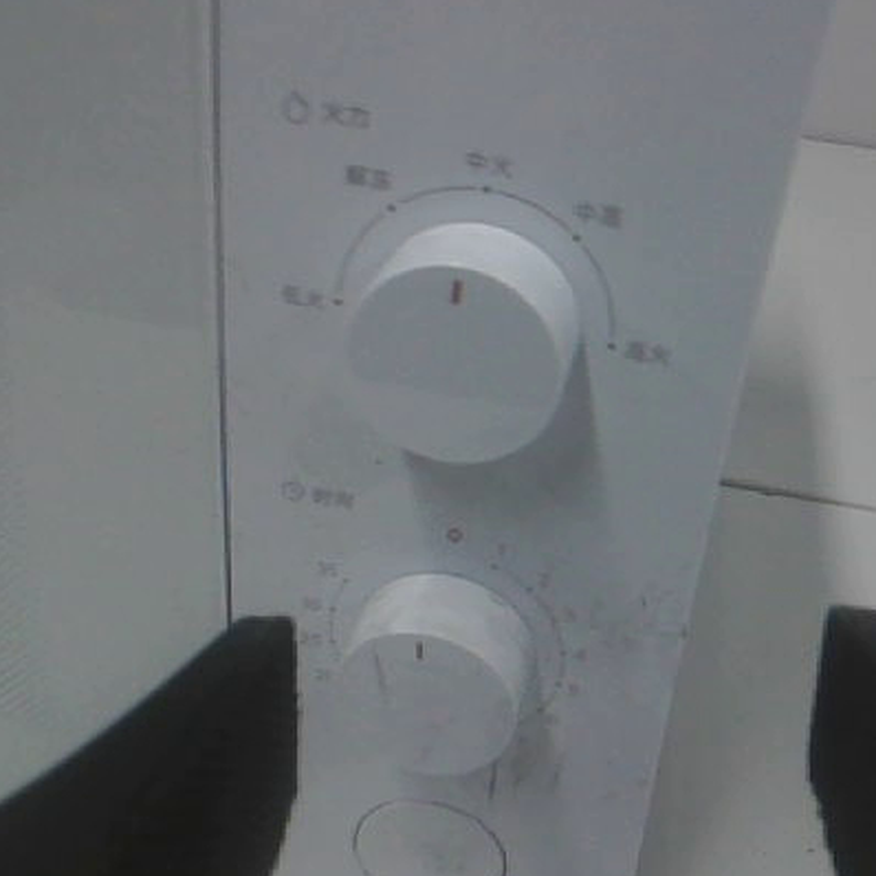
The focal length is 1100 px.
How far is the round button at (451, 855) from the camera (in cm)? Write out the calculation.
Actual size ≈ 3.5 cm
Edges: (356, 846), (505, 861)
Size in pixels = sqrt((505 - 356)^2 + (861 - 846)^2) = 150 px
Depth = focal length * actual size / size in pixels = 1100 * 3.5 / 150 = 25.7 cm
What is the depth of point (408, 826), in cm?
25.1
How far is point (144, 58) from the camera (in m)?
0.176
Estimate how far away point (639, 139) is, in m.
0.169
